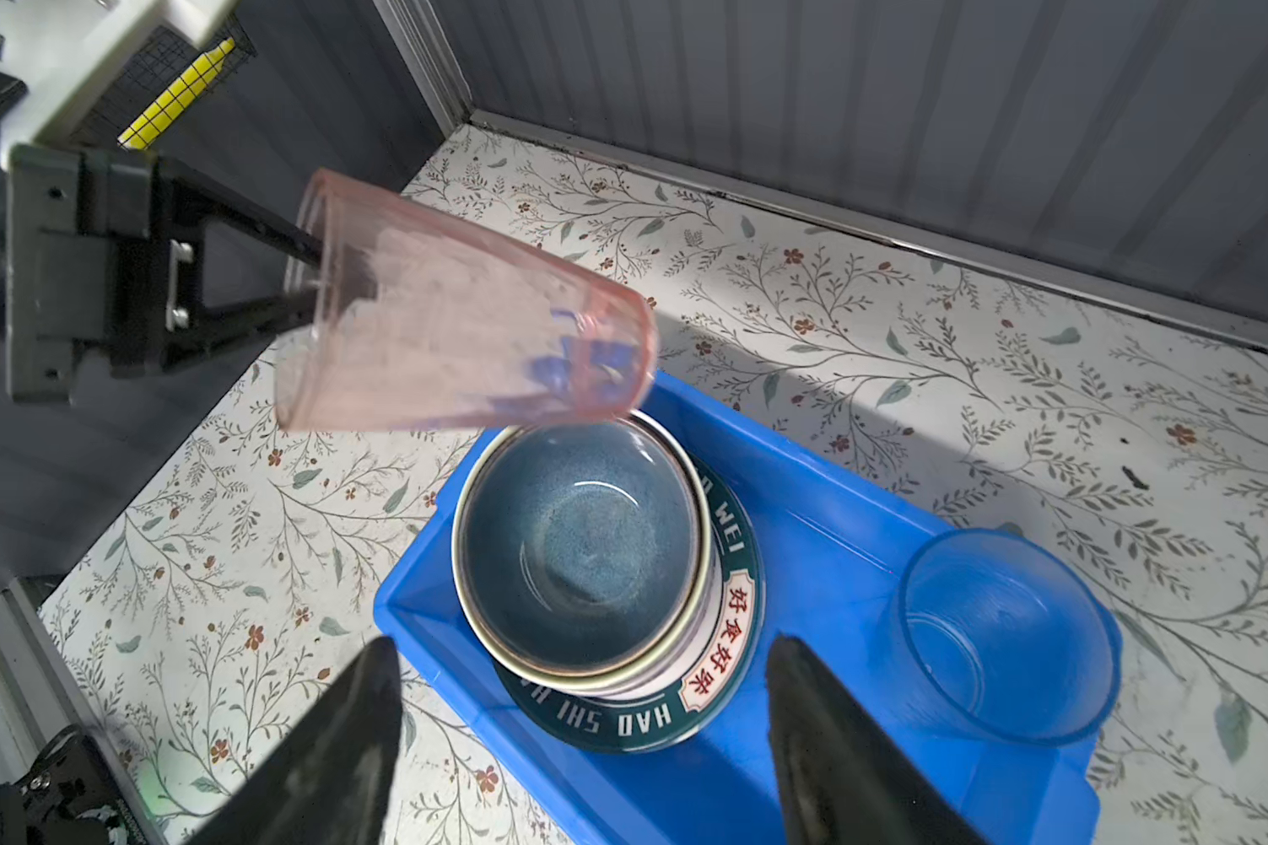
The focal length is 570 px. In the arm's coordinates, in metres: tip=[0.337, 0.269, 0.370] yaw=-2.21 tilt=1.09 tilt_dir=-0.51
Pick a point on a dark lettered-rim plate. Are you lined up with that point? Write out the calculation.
Dark lettered-rim plate: pixel (727, 641)
Spot straight below the gripper: (710, 742)
Error right in the picture ≈ 0.019 m
Error up in the picture ≈ 0.049 m
Picture right, in the arm's axes = (cos(yaw), sin(yaw)) = (cos(-2.21), sin(-2.21)) = (-0.597, -0.803)
Picture up, in the arm's axes = (-sin(yaw), cos(yaw)) = (0.803, -0.597)
Move = error right * picture right + error up * picture up = 0.019 * (-0.597, -0.803) + 0.049 * (0.803, -0.597) = (0.028, -0.045) m
Target = tip + move = (0.337, 0.269) + (0.028, -0.045) = (0.365, 0.224) m
Length of the move = sqrt(0.028^2 + (-0.045)^2) = 0.053 m
Lined up (within 0.02 m)? 0.053 >= 0.02, so no
